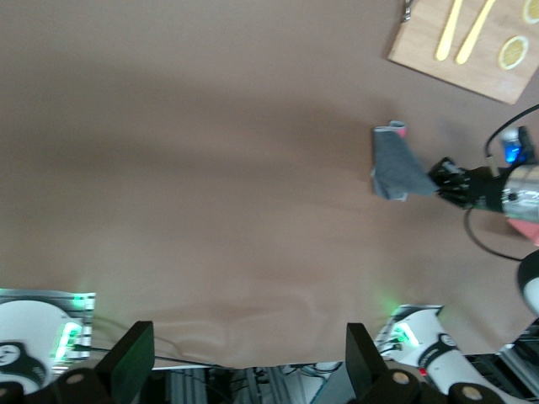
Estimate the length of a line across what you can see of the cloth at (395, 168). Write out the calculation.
Actual span ≈ 15.2 cm
Edges: (374, 129), (408, 193)
Span in pixels = √((408 − 374)² + (193 − 129)²) = 72 px
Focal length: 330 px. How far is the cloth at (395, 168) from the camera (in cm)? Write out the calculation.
Distance = focal length × actual span / span in pixels = 330 × 15.2 / 72 = 69.7 cm
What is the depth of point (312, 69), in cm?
54.7
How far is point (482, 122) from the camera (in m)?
0.707
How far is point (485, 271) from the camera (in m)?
1.030
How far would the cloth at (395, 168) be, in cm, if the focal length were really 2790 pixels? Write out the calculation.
Distance = focal length × actual span / span in pixels = 2790 × 15.2 / 72 = 589.0 cm
